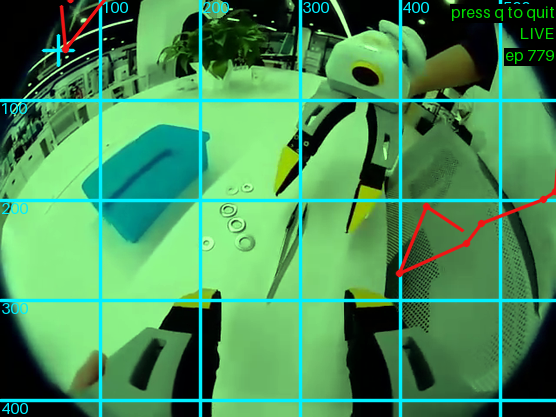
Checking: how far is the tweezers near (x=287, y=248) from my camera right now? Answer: 7.1 inches
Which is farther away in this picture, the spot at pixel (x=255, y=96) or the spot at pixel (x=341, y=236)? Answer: the spot at pixel (x=255, y=96)
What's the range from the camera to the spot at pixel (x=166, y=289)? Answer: 5.2 inches
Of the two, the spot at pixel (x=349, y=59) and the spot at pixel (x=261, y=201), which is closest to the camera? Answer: the spot at pixel (x=349, y=59)
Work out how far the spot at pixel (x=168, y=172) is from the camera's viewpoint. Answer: 6.8 inches
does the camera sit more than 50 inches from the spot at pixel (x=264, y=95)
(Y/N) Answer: N
